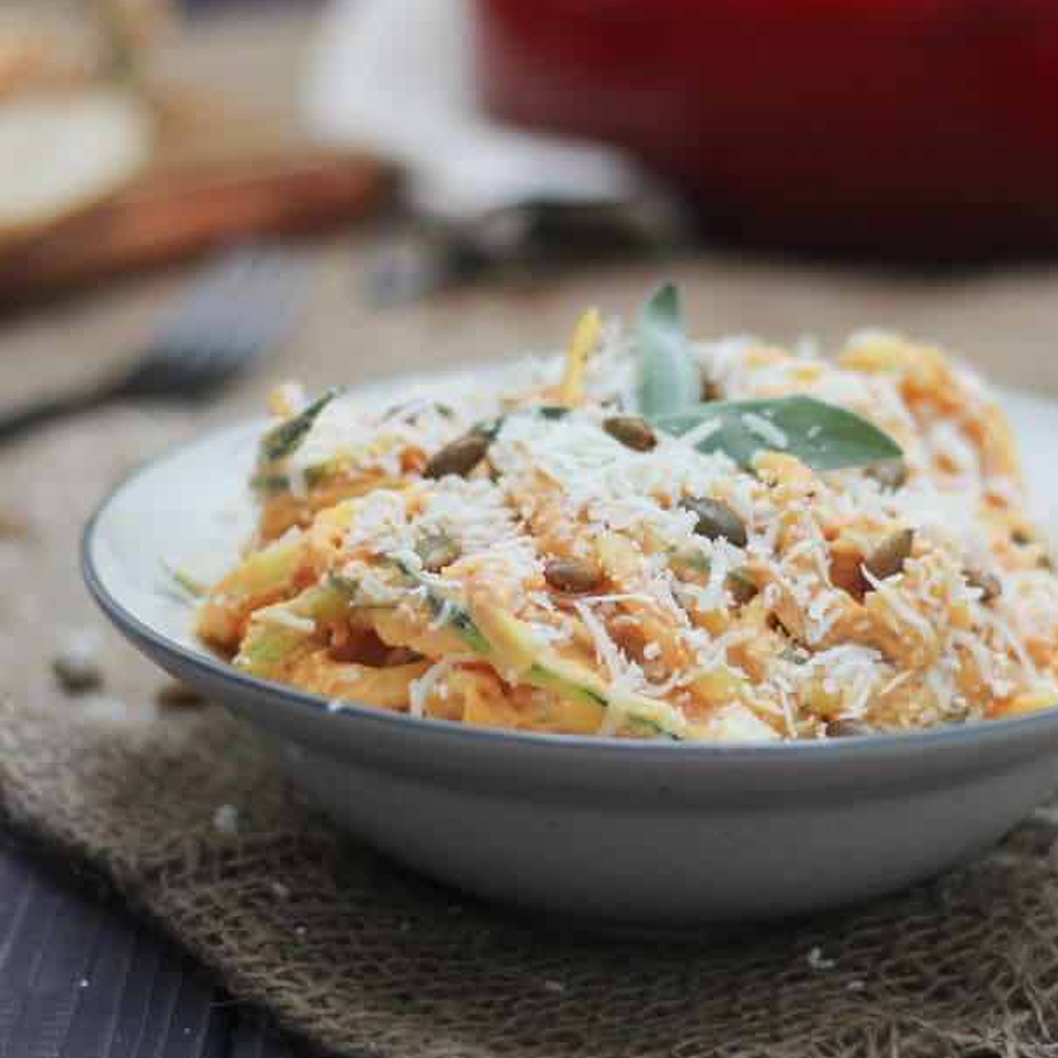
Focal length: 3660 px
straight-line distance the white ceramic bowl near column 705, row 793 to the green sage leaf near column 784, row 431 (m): 0.08
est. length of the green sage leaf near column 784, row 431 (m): 0.04
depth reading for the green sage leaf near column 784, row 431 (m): 0.62
